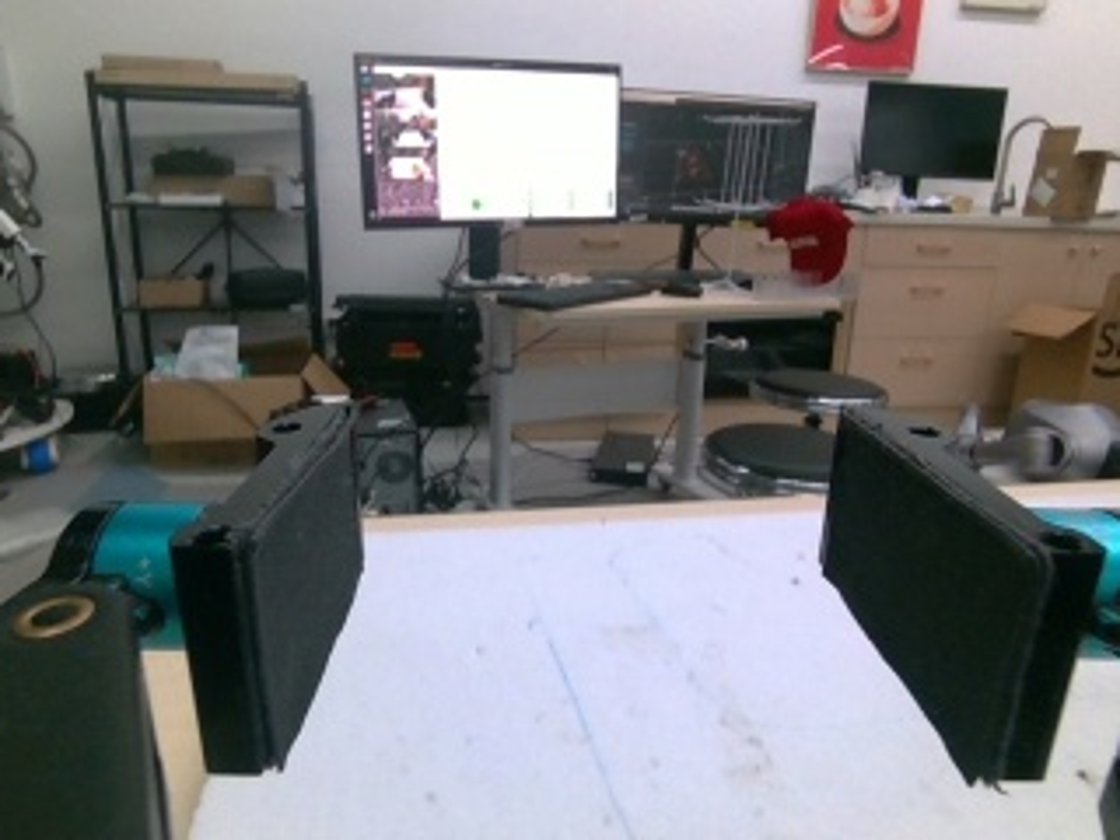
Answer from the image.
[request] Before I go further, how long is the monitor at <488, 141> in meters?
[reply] It measures roughly 0.61 metres.
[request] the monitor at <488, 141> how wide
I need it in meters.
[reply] Probably around 0.35 metres.
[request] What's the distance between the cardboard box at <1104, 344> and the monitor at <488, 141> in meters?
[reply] Just about 2.33 metres.
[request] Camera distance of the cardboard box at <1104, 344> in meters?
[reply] Approximately 2.63 metres.
